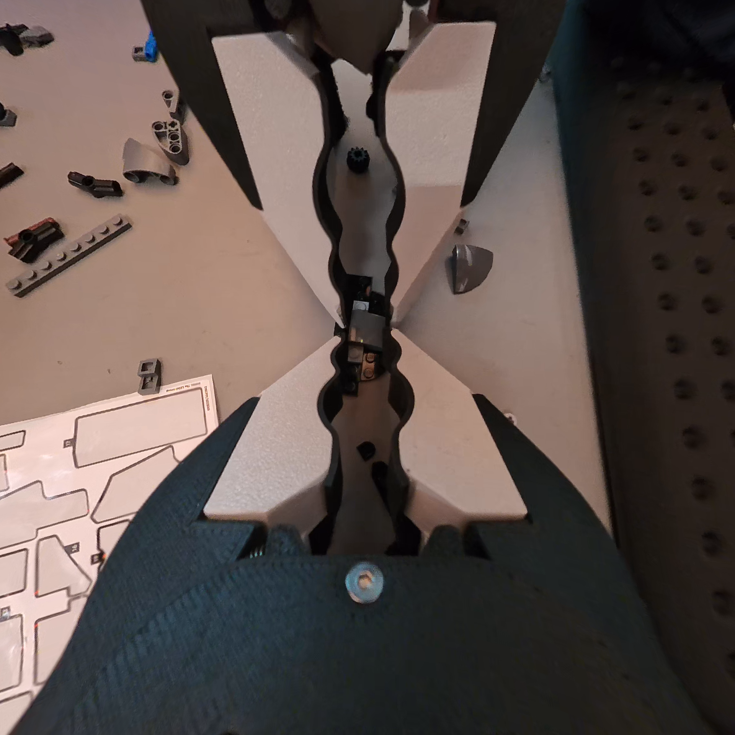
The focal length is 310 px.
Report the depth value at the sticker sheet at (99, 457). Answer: 0.139 m
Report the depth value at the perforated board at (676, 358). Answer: 0.146 m
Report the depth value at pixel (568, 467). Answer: 0.153 m
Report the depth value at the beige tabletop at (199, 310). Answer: 0.159 m
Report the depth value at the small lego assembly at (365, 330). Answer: 0.149 m
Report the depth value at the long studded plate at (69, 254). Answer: 0.158 m
